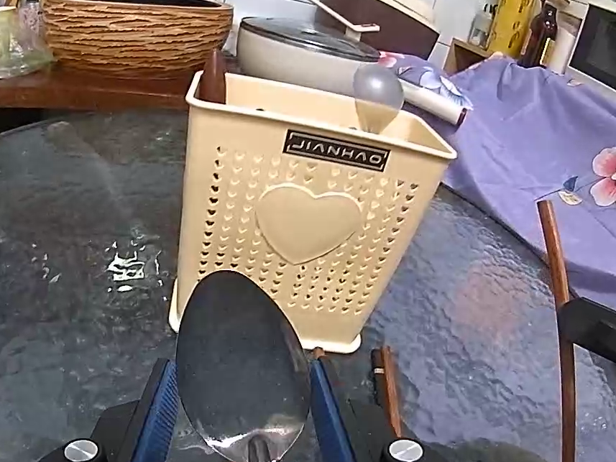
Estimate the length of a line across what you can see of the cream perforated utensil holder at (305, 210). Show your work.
Actual size ≈ 12.9 cm
Edge pixels: (183, 198), (414, 231)
Apparent size = sqrt((414 - 183)^2 + (231 - 198)^2) = 233 px
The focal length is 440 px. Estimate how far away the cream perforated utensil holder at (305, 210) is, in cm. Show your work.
Distance from the camera = focal length * actual size / apparent size = 440 * 12.9 / 233 = 24.4 cm
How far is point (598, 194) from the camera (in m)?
0.624
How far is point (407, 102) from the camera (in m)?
0.742
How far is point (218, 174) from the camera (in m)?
0.216
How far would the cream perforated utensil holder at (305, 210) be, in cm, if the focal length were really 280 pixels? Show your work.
Distance from the camera = focal length * actual size / apparent size = 280 * 12.9 / 233 = 15.5 cm
